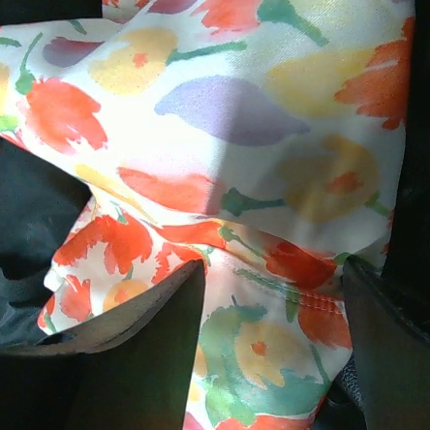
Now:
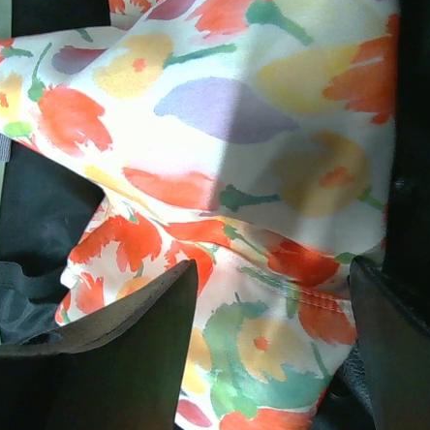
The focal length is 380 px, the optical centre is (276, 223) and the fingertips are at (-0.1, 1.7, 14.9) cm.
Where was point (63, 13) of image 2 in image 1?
[50, 2]
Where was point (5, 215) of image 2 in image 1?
out of view
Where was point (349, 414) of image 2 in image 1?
[347, 422]
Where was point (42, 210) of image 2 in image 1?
[24, 210]
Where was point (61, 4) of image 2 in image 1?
out of view
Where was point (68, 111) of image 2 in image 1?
[60, 106]
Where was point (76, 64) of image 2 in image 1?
[70, 57]
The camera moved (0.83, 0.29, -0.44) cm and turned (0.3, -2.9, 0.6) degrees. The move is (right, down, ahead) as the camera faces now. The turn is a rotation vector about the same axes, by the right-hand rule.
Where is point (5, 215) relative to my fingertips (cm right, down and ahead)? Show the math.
Match in image 1: out of view, so can't triangulate
Depth ~ 22.6 cm
Right of the camera ~ -16.4 cm
Down from the camera ~ -0.5 cm
Offset = (right, down, depth) - fingertips = (-16.4, -0.5, 22.6) - (-0.1, 1.7, 14.9) = (-16.3, -2.2, 7.7) cm
Is that point where the fingertips would close? no
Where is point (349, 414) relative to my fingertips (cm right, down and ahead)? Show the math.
Match in image 1: (347, 422)
Lens distortion: small
With the camera's turn undone = (347, 422) rotated by (-0.3, 2.9, -0.6) degrees = (369, 426)
Shift in x = 369 - 349 = 20 px
Pixels from centre = 369 - 276 = 93 px
Depth = (focal length * move right - pixels from centre * move ahead) / shift = (380 * 0.83 - 93 * (-0.44)) / 20 = (315.4 - (-40.92)) / 20 = 356.32 / 20 = 17.8 cm
Right of the camera ~ 3.4 cm
Down from the camera ~ 9.1 cm
Offset = (right, down, depth) - fingertips = (3.4, 9.1, 17.8) - (-0.1, 1.7, 14.9) = (3.5, 7.4, 2.9) cm
Is that point where the fingertips would close? no
